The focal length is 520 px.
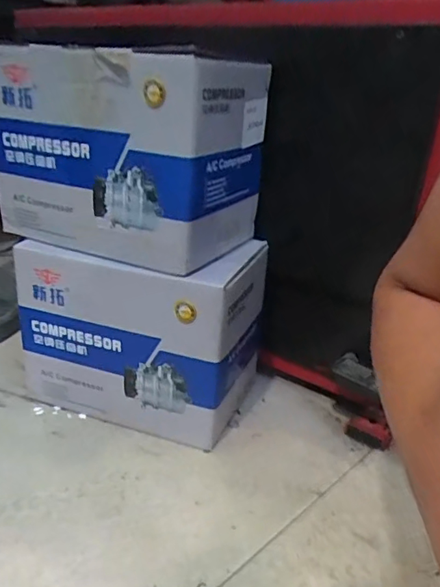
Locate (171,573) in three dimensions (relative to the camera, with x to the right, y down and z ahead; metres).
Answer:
(-0.044, 0.258, 0.470)

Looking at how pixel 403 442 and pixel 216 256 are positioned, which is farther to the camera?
pixel 216 256

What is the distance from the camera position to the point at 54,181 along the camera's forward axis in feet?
1.973

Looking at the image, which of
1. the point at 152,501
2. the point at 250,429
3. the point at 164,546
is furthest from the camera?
the point at 250,429

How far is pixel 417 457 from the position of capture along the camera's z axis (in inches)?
10.42

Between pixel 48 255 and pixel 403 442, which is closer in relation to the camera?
pixel 403 442

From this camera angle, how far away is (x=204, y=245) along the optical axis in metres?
0.594

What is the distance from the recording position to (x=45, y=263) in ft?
2.056

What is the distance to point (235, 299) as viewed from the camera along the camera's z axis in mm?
592

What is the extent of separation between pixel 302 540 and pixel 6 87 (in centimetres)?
57.5

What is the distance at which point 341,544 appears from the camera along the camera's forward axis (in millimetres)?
516

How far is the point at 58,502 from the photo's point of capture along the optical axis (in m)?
0.541

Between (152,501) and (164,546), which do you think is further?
(152,501)

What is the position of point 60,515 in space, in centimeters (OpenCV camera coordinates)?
(-16.4, 22.8, 52.3)

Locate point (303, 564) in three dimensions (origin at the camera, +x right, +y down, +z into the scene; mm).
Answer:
(79, 259, 490)

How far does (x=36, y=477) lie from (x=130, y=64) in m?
0.445

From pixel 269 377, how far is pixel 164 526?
0.337 metres

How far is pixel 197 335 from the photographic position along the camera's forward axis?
0.587 m

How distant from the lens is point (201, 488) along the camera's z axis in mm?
571

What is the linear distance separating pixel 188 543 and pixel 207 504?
57mm

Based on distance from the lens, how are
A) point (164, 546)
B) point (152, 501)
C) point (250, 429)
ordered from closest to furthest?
point (164, 546), point (152, 501), point (250, 429)

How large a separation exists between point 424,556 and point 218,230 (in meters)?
0.404

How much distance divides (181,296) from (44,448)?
0.845 ft
